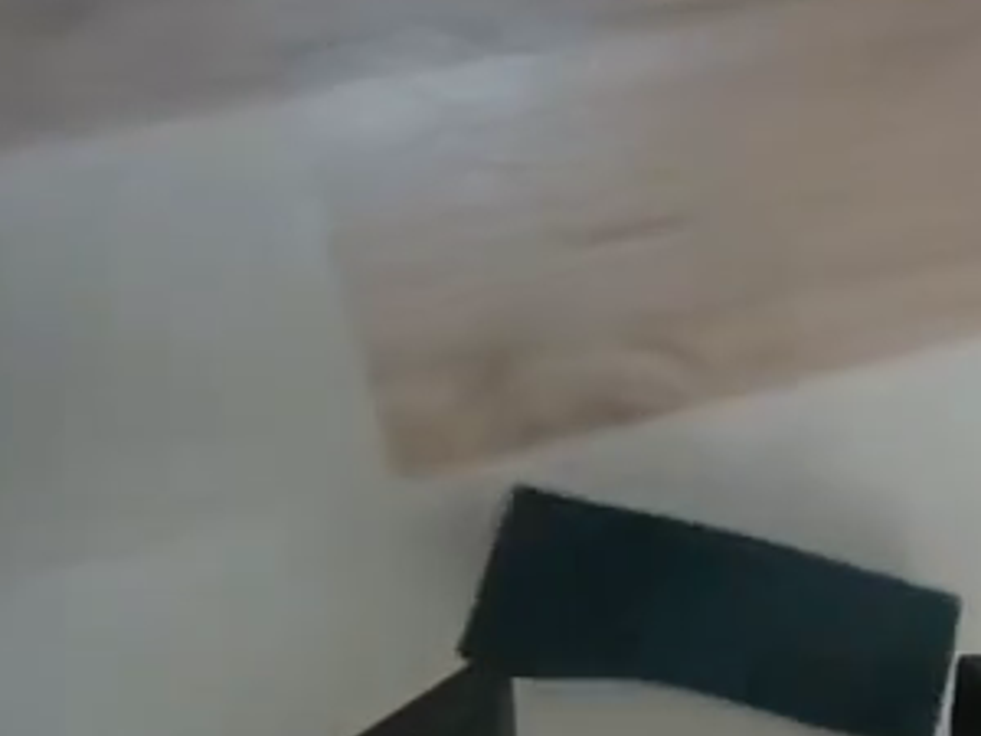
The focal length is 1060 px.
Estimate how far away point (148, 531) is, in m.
0.119
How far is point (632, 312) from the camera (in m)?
0.126
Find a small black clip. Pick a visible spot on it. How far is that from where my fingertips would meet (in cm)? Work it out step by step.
Where the fingertips would meet: at (746, 702), depth ~ 11.0 cm
Small black clip: at (707, 619), depth ~ 12.6 cm
Ahead = object depth - fingertip depth = 12.6 - 11.0 = 1.6 cm
Right of the fingertips ~ -0.3 cm
Down from the fingertips ~ -0.7 cm
Straight-line distance = sqrt(ahead**2 + right**2 + down**2) = sqrt(1.6**2 + (-0.3)**2 + (-0.7)**2) = 1.8 cm
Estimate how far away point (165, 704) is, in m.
0.121
